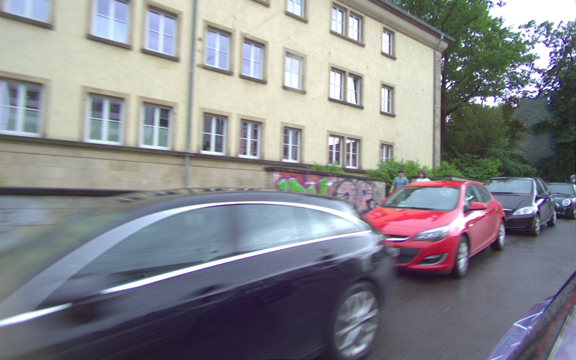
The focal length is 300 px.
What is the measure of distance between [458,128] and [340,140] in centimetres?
2748

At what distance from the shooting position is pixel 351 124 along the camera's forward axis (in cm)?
1795

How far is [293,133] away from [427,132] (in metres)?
11.1

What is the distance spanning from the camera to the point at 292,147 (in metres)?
17.5

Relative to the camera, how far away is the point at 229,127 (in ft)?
45.2

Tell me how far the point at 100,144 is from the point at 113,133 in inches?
34.9

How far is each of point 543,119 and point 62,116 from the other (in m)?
45.0

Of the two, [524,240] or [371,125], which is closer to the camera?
[524,240]

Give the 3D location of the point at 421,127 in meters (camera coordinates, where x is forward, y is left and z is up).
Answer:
(21.74, -10.03, 3.41)

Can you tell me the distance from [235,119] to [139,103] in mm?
4038

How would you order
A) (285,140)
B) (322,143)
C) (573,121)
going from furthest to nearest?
1. (573,121)
2. (285,140)
3. (322,143)

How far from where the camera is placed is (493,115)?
150 ft

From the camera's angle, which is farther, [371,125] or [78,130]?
[371,125]

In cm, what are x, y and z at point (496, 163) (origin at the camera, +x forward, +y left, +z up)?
(2240, -1596, 97)

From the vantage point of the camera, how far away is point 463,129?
115 feet

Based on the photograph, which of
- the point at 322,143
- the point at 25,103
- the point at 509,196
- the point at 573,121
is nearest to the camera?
the point at 509,196

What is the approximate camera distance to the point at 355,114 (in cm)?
1812

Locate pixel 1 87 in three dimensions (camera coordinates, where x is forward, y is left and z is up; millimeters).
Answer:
(11414, 10851, 3298)

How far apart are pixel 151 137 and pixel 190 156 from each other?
1694mm

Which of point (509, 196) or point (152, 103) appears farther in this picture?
point (152, 103)

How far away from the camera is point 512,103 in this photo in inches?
1351

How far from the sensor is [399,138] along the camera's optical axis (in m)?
20.3

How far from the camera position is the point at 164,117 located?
50.0ft
